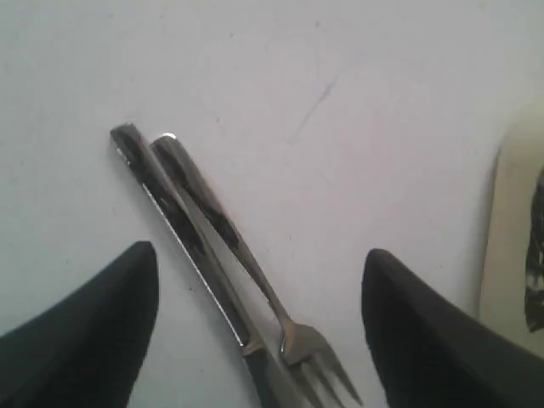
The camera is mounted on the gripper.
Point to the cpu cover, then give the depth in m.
This photo doesn't show any cpu cover.

fingertips to the fork seen at (254, 271) under 0.041 m?
No.

